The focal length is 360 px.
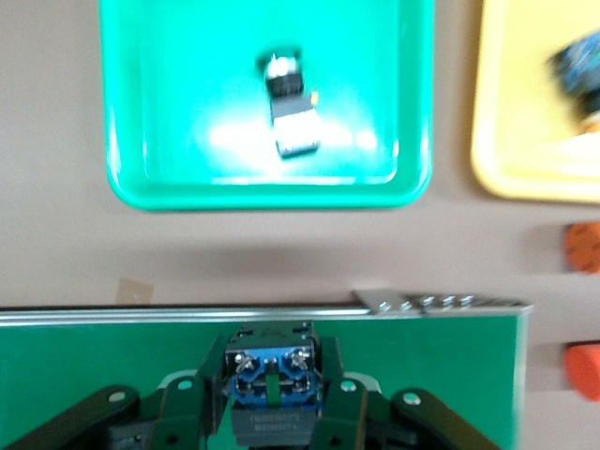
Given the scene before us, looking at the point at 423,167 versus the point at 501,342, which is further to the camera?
the point at 423,167

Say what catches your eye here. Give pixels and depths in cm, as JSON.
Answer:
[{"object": "dark-green belt", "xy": [94, 366], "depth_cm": 24.1}]

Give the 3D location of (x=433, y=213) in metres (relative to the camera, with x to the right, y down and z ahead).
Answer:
(0.114, -0.012, 0.316)

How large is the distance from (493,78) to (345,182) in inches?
5.54

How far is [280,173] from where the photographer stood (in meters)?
0.306

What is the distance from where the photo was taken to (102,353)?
240mm

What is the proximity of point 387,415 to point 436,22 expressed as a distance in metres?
0.312

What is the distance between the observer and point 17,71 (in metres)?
0.289

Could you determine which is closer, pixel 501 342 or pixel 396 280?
pixel 501 342

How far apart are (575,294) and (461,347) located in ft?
0.523

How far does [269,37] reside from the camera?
29.8cm

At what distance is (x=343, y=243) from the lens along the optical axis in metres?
0.315

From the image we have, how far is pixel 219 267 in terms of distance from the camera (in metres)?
0.310

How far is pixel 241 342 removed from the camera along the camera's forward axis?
144mm

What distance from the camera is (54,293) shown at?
0.305 meters

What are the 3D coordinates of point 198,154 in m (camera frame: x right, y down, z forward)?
(-0.087, -0.060, 0.301)

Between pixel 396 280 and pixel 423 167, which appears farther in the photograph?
pixel 396 280

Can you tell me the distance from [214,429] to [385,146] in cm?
25.1
